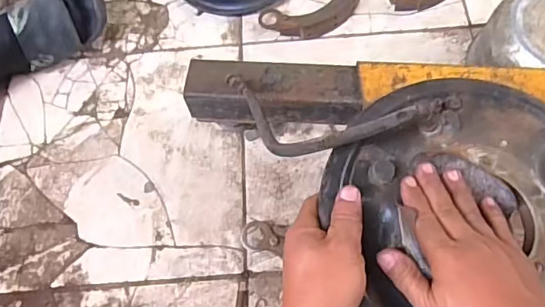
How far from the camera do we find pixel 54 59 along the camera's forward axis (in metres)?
0.885

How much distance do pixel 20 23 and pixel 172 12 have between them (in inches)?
9.91

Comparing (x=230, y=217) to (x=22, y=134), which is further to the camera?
(x=22, y=134)

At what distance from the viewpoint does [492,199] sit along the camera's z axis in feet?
1.453

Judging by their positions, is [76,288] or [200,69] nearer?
[200,69]

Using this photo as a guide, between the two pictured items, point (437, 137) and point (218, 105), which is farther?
point (218, 105)

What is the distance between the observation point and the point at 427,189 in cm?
43.2

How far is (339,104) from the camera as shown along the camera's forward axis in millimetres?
662

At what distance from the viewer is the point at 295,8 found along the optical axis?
93.7cm

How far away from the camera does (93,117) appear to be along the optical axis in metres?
0.878

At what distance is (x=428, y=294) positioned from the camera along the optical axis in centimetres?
38.3

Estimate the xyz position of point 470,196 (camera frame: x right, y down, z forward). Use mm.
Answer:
(167, 36, 434)

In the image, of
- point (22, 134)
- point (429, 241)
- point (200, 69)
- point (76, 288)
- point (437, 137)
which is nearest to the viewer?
point (429, 241)

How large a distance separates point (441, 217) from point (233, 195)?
1.407ft

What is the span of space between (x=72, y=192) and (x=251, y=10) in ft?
1.383

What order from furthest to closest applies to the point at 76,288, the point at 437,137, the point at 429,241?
the point at 76,288 → the point at 437,137 → the point at 429,241

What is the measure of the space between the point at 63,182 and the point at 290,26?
0.447 metres

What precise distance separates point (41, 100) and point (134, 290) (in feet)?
1.219

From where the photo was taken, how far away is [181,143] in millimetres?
841

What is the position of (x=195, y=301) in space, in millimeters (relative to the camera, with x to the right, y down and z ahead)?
(-105, 204, 736)

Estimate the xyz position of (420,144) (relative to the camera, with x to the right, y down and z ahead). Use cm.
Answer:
(13.4, -0.9, 46.4)

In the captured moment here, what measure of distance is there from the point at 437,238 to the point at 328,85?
32.1cm

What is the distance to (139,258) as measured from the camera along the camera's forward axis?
0.766 metres
